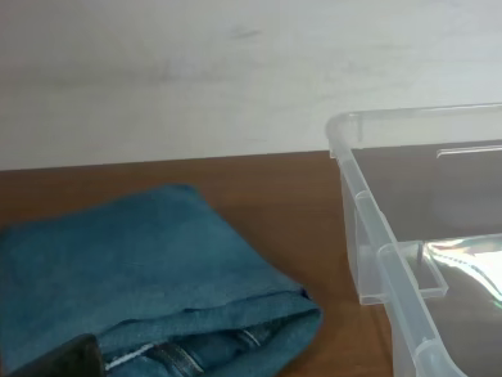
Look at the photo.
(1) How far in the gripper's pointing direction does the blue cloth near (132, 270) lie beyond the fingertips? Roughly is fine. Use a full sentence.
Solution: Looking down the gripper's axis, the fingertips are behind the blue cloth near (132, 270) by 18 cm.
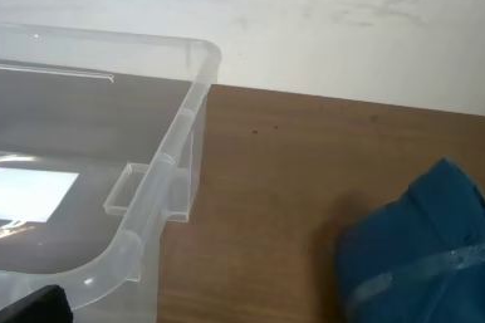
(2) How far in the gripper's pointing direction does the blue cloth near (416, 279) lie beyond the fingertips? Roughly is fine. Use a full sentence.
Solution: Looking down the gripper's axis, the fingertips are behind the blue cloth near (416, 279) by 11 cm.
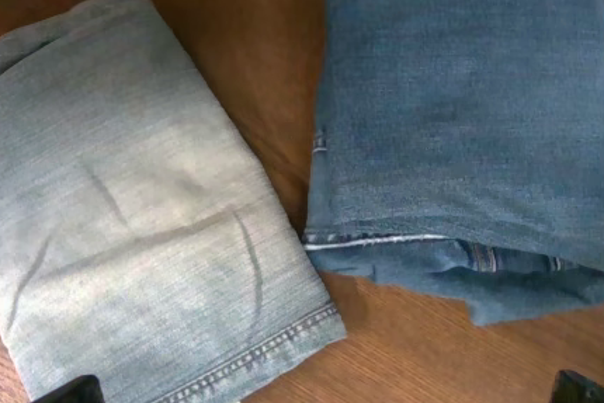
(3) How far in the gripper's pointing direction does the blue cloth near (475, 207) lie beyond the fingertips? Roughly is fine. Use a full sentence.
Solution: Looking down the gripper's axis, the fingertips are behind the blue cloth near (475, 207) by 15 cm.
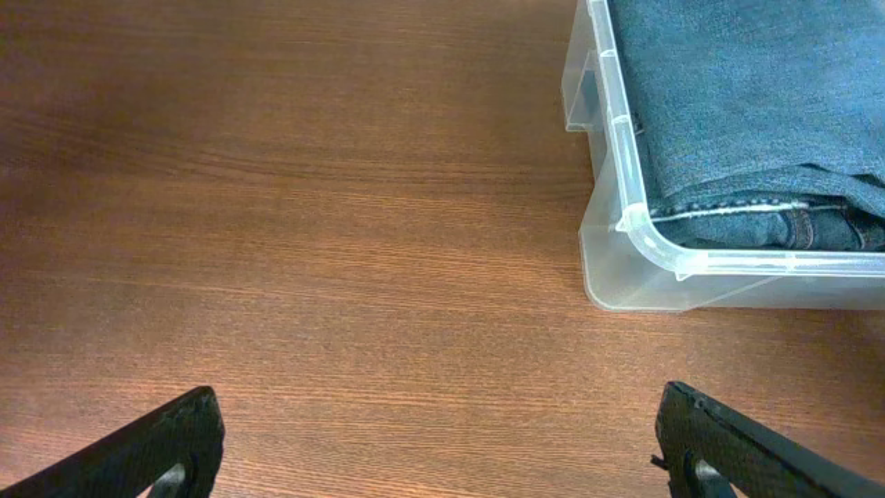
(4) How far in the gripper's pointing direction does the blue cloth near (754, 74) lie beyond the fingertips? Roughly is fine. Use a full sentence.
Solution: Looking down the gripper's axis, the fingertips are behind the blue cloth near (754, 74) by 22 cm.
